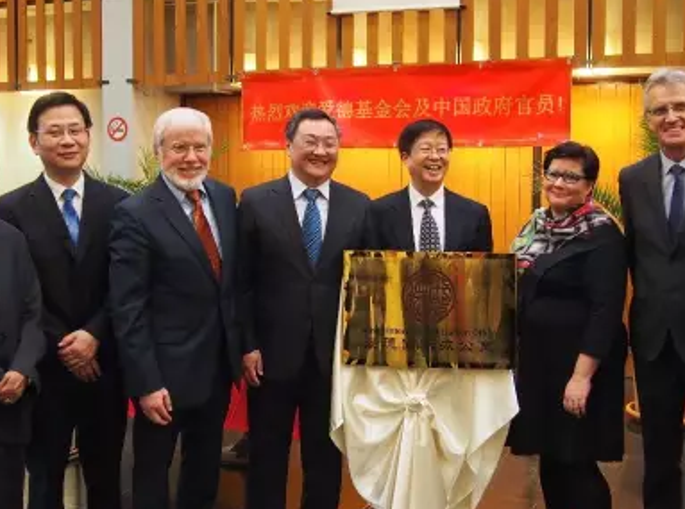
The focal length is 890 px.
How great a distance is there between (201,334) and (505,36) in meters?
4.75

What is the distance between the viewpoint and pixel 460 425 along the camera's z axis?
2.88 meters

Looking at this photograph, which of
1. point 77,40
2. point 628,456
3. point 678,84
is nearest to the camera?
point 678,84

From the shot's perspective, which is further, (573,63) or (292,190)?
(573,63)

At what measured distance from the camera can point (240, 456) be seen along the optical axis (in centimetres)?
462

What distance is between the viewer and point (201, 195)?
2921mm

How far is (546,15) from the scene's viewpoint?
6.22 metres

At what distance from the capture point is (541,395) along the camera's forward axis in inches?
114

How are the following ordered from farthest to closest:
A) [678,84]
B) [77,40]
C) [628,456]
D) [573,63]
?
[77,40] > [573,63] > [628,456] > [678,84]

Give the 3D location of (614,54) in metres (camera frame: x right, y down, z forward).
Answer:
(1.91, -1.40, 6.17)

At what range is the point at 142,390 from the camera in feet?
9.02

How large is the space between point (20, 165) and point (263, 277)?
6038 mm

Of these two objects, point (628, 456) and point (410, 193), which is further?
point (628, 456)

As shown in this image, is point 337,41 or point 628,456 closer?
point 628,456

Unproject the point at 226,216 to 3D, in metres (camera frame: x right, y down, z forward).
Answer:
(-0.39, -0.13, 2.95)

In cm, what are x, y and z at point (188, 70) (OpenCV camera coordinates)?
(-129, -154, 743)

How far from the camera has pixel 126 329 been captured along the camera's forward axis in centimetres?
274

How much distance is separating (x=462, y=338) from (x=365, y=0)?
4314mm

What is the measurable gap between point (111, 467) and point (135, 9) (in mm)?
5304

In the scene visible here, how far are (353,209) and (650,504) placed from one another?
1.41m

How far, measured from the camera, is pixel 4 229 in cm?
261

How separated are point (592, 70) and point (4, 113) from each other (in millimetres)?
5318

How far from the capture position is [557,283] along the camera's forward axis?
2.84 metres
